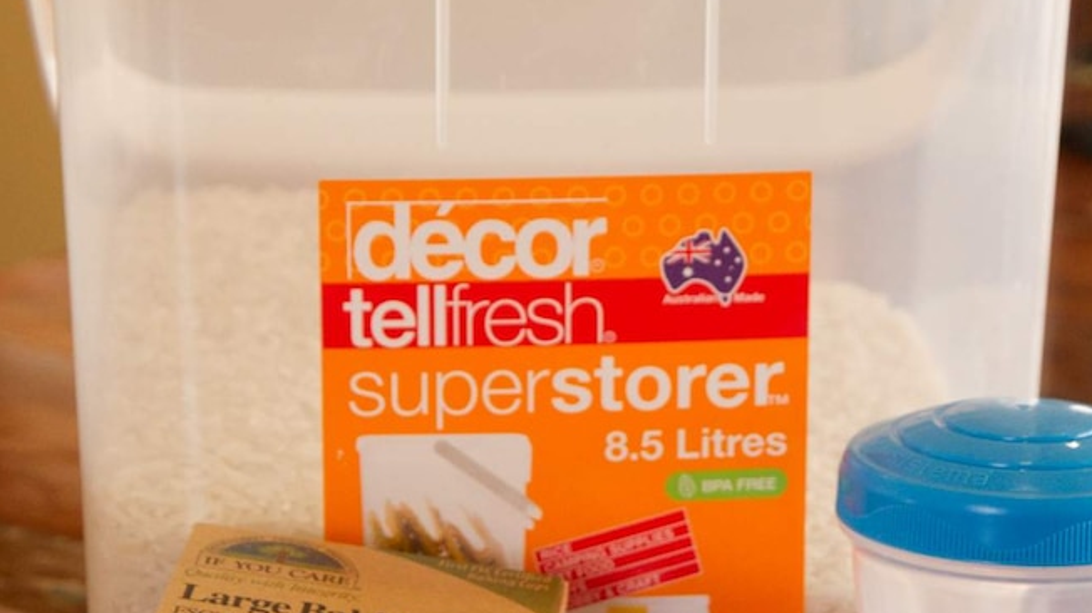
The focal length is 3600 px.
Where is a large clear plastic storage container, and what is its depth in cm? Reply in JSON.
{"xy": [513, 71], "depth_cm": 84.9}
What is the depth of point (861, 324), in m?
0.878
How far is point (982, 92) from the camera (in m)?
0.873
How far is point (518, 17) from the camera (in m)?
0.847
